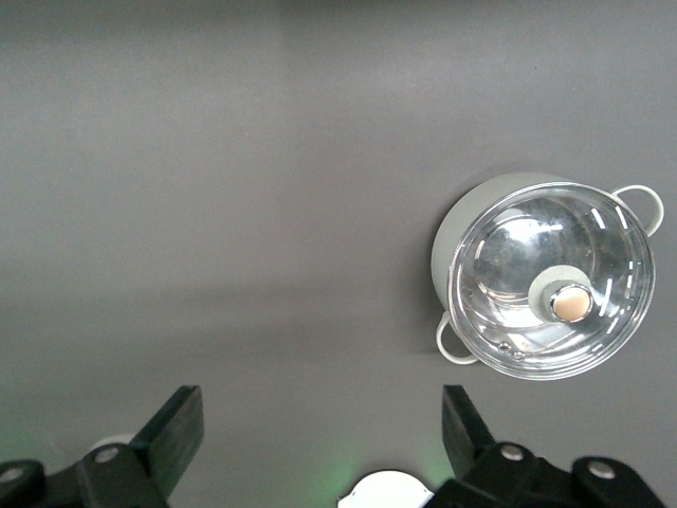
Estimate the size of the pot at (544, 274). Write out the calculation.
Actual size ~ 24.2 cm
Edge pixels: (530, 378), (554, 176)
Size in pixels = sqrt((554 - 530)**2 + (378 - 176)**2) = 203 px
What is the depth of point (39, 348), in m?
0.687
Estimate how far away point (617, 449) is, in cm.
67.9
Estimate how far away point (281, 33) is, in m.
0.546
